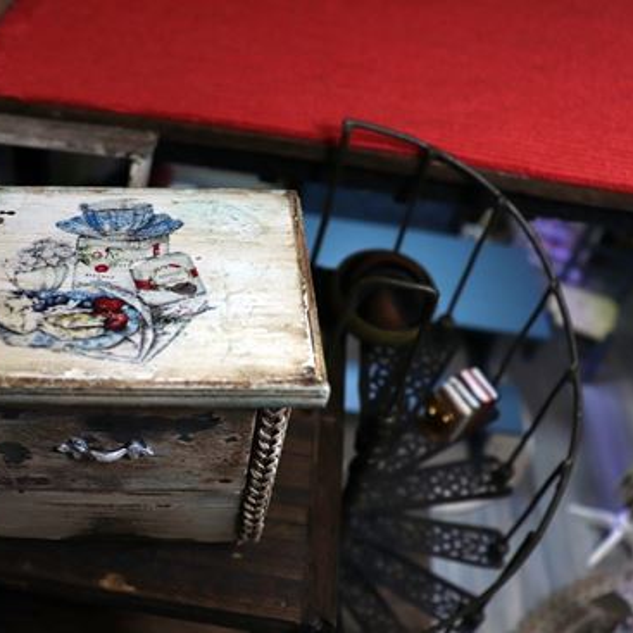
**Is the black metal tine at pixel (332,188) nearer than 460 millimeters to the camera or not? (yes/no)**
Yes

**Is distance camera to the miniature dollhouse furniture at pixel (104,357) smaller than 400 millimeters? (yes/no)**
Yes

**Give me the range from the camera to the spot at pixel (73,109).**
244 millimeters

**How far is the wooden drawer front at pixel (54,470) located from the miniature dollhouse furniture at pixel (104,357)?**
32 millimeters

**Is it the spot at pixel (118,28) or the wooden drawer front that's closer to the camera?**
The wooden drawer front

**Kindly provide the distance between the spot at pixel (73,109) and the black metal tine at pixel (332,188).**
67 millimeters

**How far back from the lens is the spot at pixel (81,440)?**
178 millimeters

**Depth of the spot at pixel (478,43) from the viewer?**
270 millimeters

